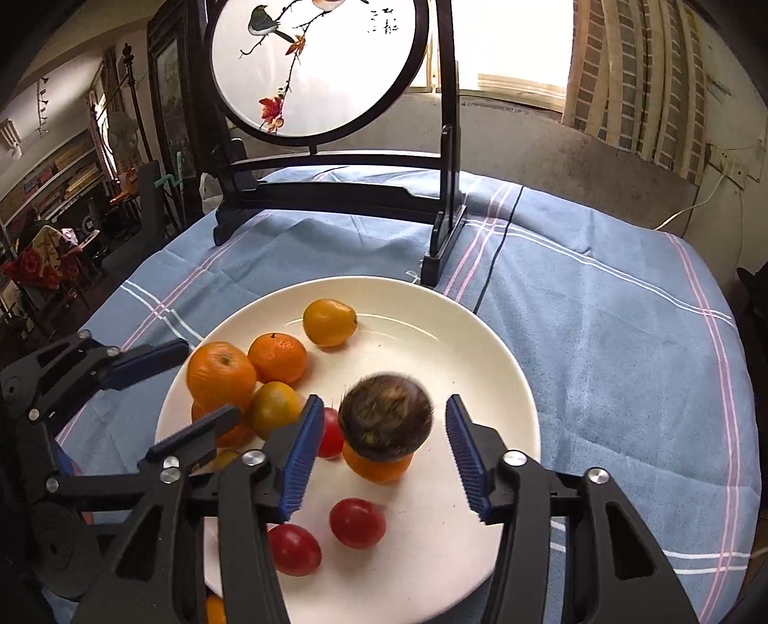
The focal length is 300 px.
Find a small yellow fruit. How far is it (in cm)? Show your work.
Location: (329, 319)
Edge pixels: (303, 323), (357, 323)
Span in pixels = 357 - 303 = 54 px
True span ~ 4.1 cm
Depth = focal length * true span / span in pixels = 300 * 4.1 / 54 = 22.8 cm
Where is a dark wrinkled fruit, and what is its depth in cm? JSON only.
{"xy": [385, 414], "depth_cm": 11.2}
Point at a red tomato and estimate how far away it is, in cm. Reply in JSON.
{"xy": [358, 523], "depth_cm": 12.5}
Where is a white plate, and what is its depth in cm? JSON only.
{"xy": [436, 553], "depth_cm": 12.5}
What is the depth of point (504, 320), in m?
0.251
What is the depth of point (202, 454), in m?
0.100
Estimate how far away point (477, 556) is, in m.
0.110
